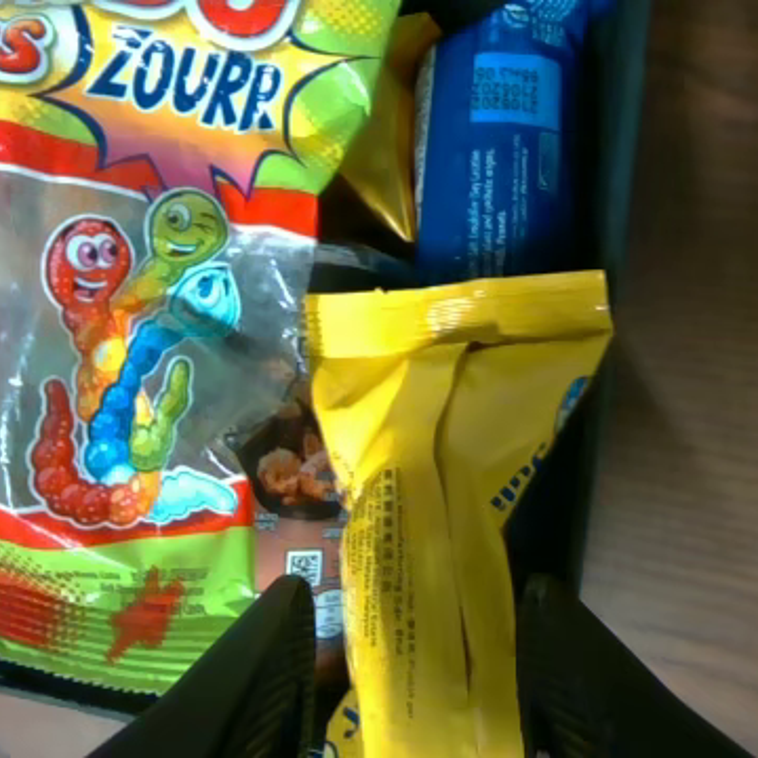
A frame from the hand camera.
Prompt: Moving your eyes upward from the bottom of the picture, which do you hit first: the blue packet at (495, 91) or the yellow cracker packet at (479, 337)?
Response: The yellow cracker packet.

Prompt: Which of the image's two halves, left or right, should you print if you want the part of the gummy bag at (15, 493) out of the print?
Response: Right.

